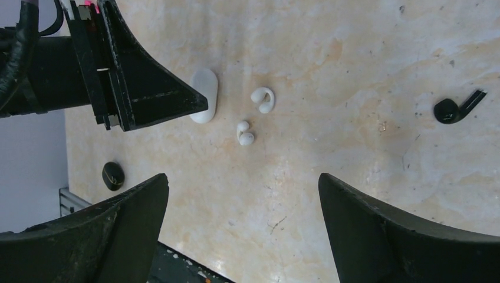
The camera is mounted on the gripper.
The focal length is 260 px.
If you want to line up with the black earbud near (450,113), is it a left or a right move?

Aligning the TCP with the black earbud near (450,113) requires a shift to the right.

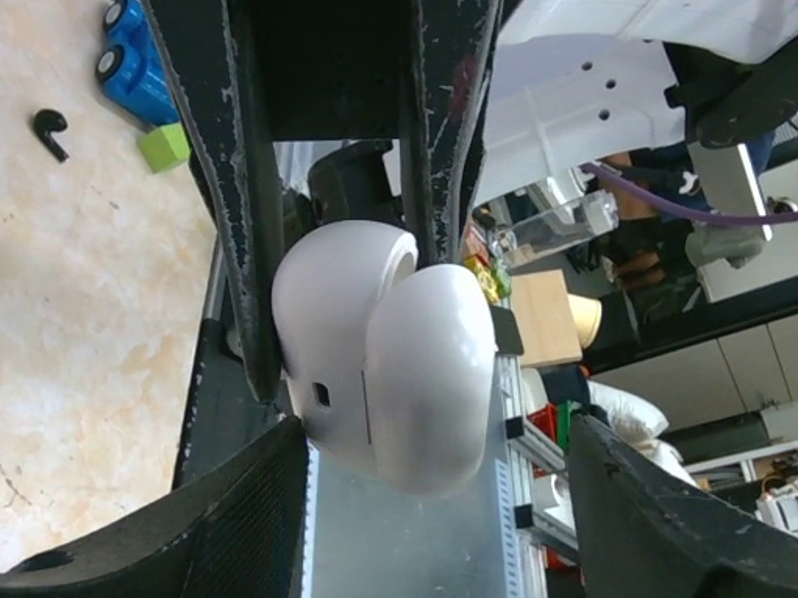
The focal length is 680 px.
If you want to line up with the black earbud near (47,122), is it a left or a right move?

Aligning the TCP with the black earbud near (47,122) requires a shift to the left.

